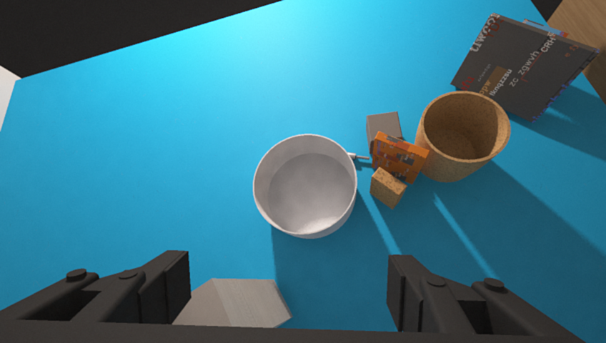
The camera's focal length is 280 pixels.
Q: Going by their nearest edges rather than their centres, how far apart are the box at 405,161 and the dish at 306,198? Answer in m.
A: 0.027 meters.
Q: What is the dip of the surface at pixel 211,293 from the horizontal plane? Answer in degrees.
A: 0°.
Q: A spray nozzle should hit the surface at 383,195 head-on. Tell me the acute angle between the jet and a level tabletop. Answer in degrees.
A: 0°.
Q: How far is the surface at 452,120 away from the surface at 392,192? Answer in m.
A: 0.132 meters.
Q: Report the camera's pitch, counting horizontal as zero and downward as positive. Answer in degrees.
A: 66°.
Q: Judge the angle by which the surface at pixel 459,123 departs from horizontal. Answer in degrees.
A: 84°.
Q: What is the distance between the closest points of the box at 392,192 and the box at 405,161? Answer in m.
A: 0.019 meters.
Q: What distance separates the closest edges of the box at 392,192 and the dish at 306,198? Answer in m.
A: 0.015 meters.
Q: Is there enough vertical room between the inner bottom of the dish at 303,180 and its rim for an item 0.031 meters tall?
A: Yes.
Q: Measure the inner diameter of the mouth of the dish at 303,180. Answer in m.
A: 0.117 meters.
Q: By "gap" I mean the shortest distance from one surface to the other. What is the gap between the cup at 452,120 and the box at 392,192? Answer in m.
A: 0.041 meters.
